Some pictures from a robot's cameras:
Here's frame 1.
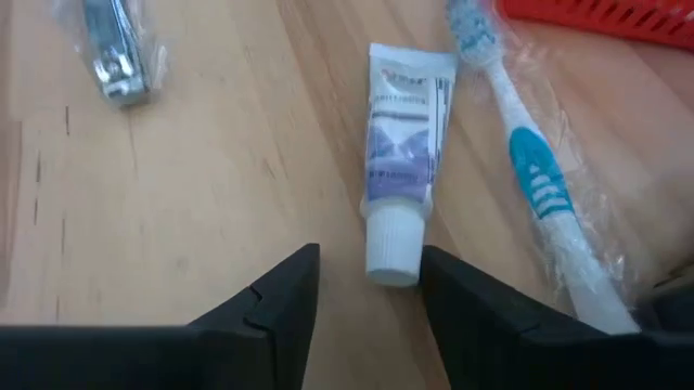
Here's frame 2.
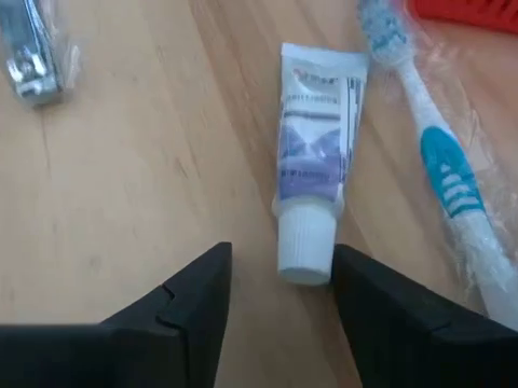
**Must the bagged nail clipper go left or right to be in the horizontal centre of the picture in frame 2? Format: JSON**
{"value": "right"}

